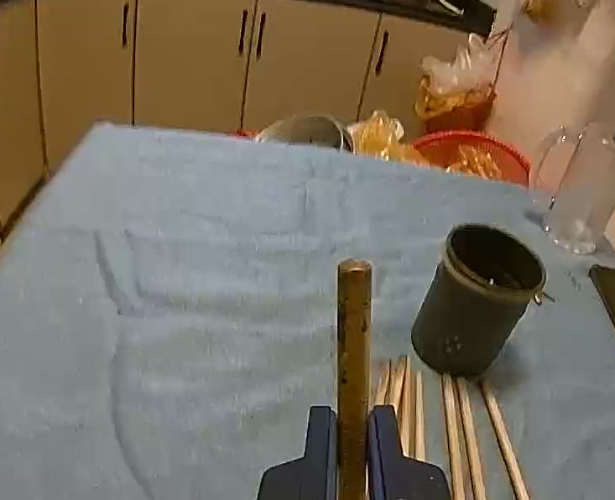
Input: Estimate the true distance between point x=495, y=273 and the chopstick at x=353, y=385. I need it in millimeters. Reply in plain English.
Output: The 3D distance between point x=495, y=273 and the chopstick at x=353, y=385 comes to 325 mm.
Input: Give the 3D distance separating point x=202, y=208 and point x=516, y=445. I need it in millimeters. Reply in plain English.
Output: Point x=202, y=208 and point x=516, y=445 sit about 369 mm from each other.
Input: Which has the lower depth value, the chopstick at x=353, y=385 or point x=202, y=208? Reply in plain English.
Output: Between the chopstick at x=353, y=385 and point x=202, y=208, the one more in the foreground is the chopstick at x=353, y=385.
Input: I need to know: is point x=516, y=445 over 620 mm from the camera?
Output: no
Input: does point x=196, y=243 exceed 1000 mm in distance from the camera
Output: no
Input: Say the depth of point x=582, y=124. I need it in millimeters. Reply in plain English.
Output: The range from the camera to point x=582, y=124 is 899 mm.
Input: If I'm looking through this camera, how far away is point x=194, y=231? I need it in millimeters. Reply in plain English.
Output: The camera is separated from point x=194, y=231 by 489 mm.
